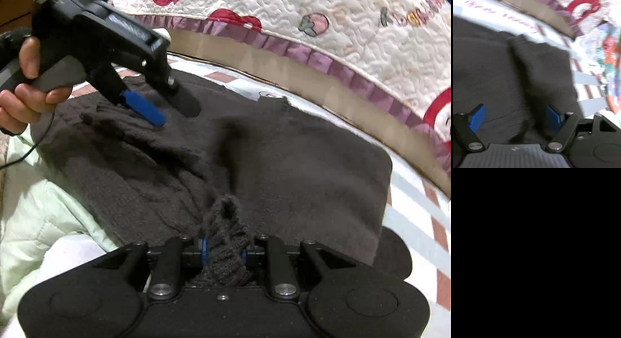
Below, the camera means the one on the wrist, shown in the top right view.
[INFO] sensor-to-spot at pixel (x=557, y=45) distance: 21.6 inches
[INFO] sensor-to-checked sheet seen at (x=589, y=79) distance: 25.6 inches
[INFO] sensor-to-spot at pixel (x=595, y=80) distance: 28.6 inches
